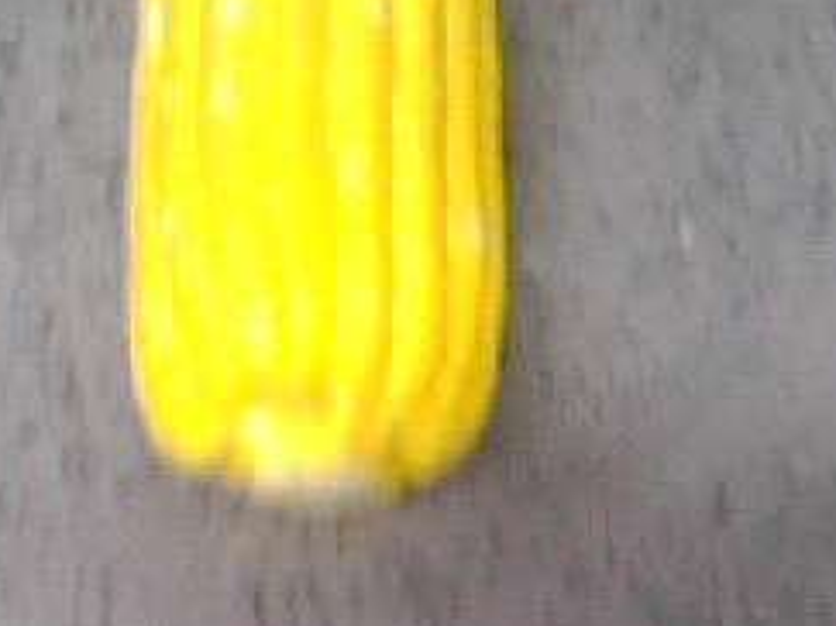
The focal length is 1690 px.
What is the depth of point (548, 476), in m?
0.252
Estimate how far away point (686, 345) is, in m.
0.259
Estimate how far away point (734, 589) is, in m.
0.249
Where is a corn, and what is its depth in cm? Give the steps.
Location: (318, 115)
Endpoints: (132, 120), (500, 120)
Apparent span = 500 - 132 = 368 px
Actual span ~ 4.9 cm
Depth = focal length * actual span / apparent span = 1690 * 4.9 / 368 = 22.5 cm
